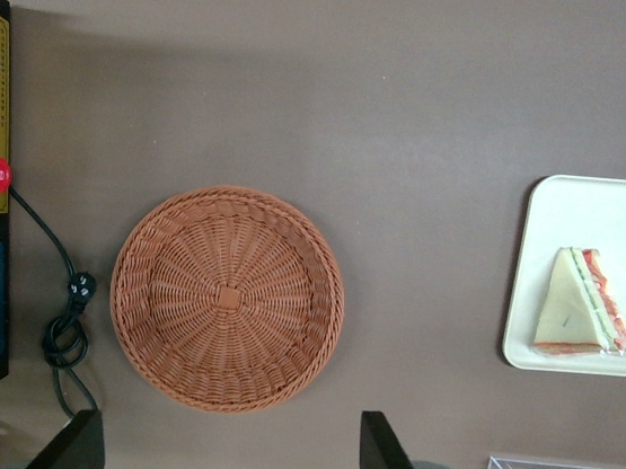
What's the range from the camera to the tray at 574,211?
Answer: 0.572 m.
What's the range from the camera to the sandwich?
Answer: 0.531 m.
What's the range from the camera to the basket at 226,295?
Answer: 0.584 m.
